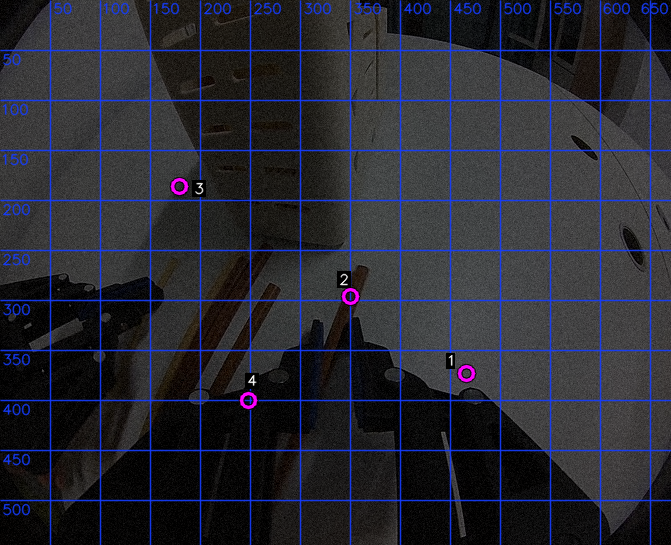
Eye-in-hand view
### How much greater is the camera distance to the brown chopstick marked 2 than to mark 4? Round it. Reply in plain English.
It's 8 centimeters deeper.

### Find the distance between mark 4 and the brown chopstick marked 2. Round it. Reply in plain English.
Best guess: 9 centimeters.

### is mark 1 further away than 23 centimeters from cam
no

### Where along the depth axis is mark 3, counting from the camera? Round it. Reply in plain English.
21 centimeters from the camera.

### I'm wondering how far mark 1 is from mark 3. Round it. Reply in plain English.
It's about 28 centimeters.

